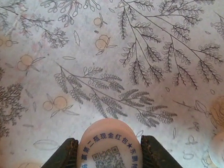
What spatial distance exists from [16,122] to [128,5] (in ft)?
0.456

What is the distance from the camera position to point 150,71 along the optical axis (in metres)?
0.174

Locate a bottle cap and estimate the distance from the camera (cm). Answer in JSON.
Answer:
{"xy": [109, 162], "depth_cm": 8.6}

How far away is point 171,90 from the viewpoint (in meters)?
0.173

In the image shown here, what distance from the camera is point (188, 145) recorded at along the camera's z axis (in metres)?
0.169

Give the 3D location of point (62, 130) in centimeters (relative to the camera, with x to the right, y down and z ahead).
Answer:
(-4.2, 3.9, 16.9)

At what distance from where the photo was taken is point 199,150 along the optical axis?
169 mm

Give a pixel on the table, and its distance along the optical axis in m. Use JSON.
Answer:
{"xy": [172, 29], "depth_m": 0.176}

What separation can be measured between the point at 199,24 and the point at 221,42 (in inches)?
0.95

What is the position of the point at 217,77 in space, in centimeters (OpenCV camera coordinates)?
(8.8, -0.6, 17.4)

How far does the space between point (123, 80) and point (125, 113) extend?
1.07 inches

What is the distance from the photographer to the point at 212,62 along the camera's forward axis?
175mm

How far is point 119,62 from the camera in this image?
0.571ft

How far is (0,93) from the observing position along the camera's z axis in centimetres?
17.1

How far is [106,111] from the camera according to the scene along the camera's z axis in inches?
6.73

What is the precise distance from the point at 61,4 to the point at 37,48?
0.146 ft
